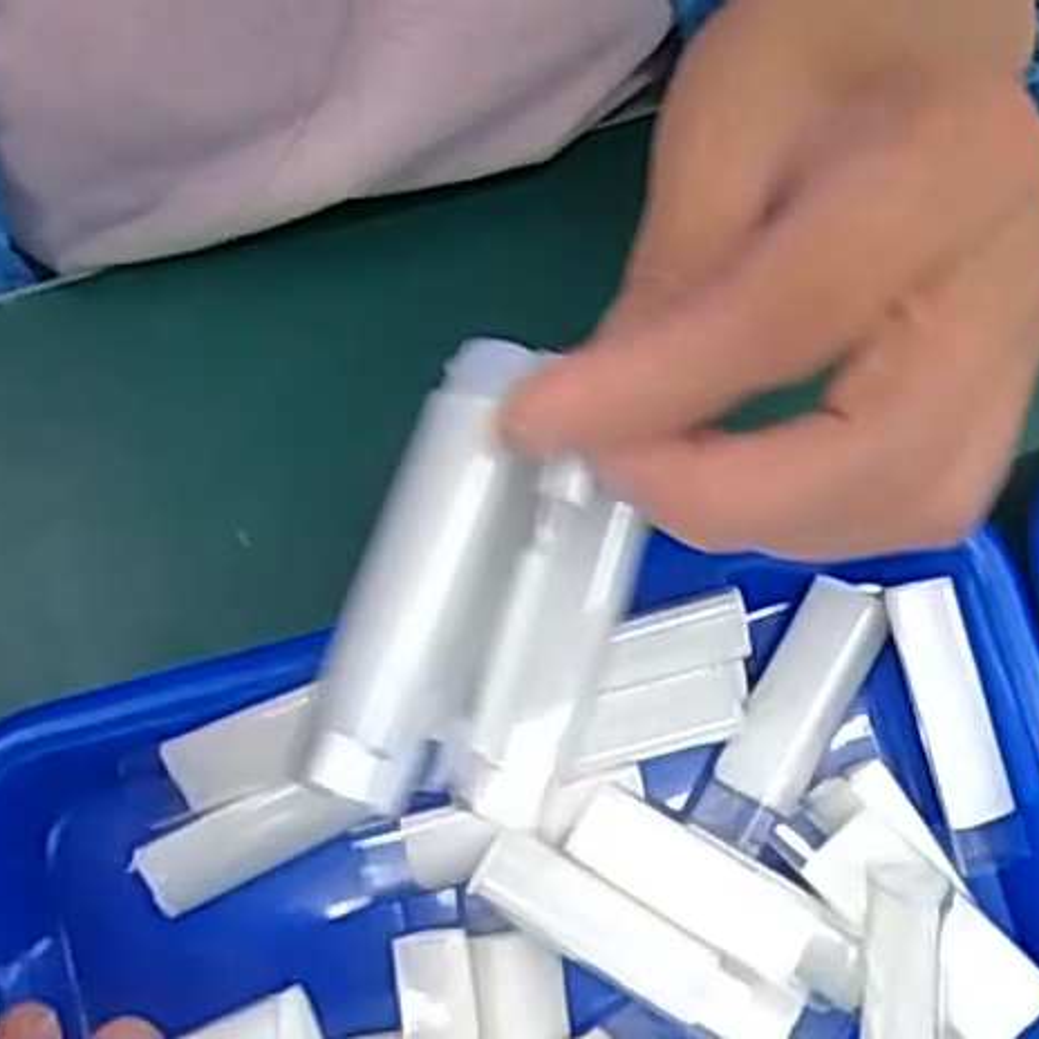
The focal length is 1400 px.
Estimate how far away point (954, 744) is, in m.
0.318
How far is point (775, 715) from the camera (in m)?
0.324
